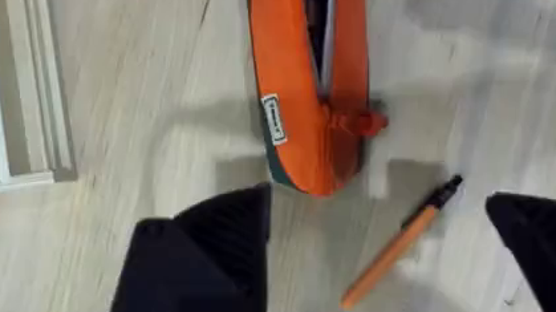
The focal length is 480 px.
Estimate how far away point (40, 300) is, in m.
0.424
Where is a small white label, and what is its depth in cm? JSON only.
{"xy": [270, 101], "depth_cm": 36.3}
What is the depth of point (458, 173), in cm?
41.0
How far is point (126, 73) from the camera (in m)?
0.418
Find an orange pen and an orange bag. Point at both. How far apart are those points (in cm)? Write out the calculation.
Orange pen: pixel (414, 226), depth ~ 40.3 cm
Orange bag: pixel (305, 9), depth ~ 32.0 cm
Offset across the image ~ 18.1 cm
Depth offset = 40.3 - 32.0 = 8.3 cm
Straight-line distance = sqrt(offset across the image**2 + depth offset**2) = sqrt(18.1**2 + 8.3**2) = 19.9 cm
